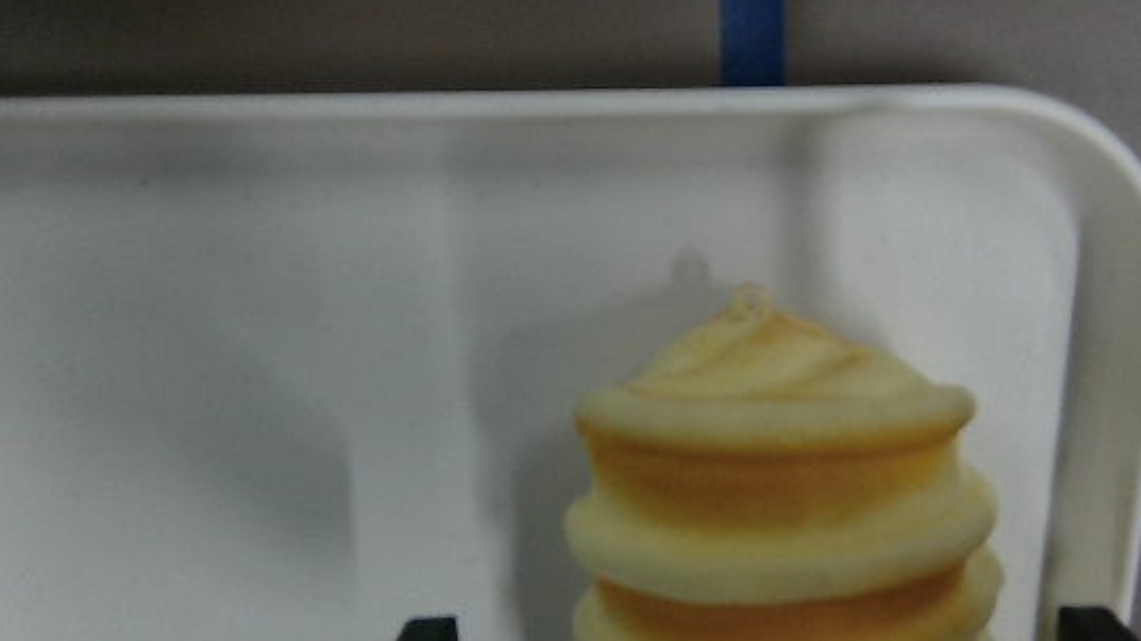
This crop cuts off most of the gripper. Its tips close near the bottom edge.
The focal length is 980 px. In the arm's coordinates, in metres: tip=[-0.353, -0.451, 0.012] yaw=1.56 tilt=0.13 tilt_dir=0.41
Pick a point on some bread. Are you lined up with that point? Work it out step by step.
Bread: pixel (772, 576)
Going straight down, the gripper lands at: (751, 633)
Error right in the picture ≈ 0.000 m
Error up in the picture ≈ 0.026 m
Picture right, in the arm's axes = (cos(yaw), sin(yaw)) = (cos(1.56), sin(1.56)) = (0.011, 1.000)
Picture up, in the arm's axes = (-sin(yaw), cos(yaw)) = (-1.000, 0.011)
Move = error right × picture right + error up × picture up = 0.000 × (0.011, 1.000) + 0.026 × (-1.000, 0.011) = (-0.026, 0.000) m
Target = tip + move = (-0.353, -0.451) + (-0.026, 0.000) = (-0.379, -0.451) m
Distance to move = √((-0.026)² + 0.000²) = 0.026 m
Lined up (within 0.02 m)? 0.026 ≥ 0.02, so no
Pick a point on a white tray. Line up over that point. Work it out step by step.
White tray: pixel (254, 304)
Going straight down, the gripper lands at: (751, 633)
Error right in the picture ≈ -0.078 m
Error up in the picture ≈ 0.055 m
Picture right, in the arm's axes = (cos(yaw), sin(yaw)) = (cos(1.56), sin(1.56)) = (0.011, 1.000)
Picture up, in the arm's axes = (-sin(yaw), cos(yaw)) = (-1.000, 0.011)
Move = error right × picture right + error up × picture up = -0.078 × (0.011, 1.000) + 0.055 × (-1.000, 0.011) = (-0.056, -0.077) m
Target = tip + move = (-0.353, -0.451) + (-0.056, -0.077) = (-0.409, -0.528) m
Distance to move = √((-0.056)² + (-0.077)²) = 0.095 m
Lined up already (within 0.02 m)? 0.095 ≥ 0.02, so no
